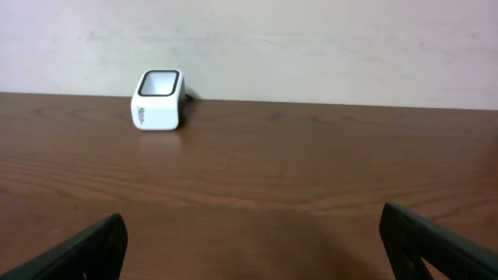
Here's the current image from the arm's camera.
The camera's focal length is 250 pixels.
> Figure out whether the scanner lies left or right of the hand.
left
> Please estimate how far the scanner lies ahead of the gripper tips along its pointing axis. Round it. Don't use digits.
thirty-eight centimetres
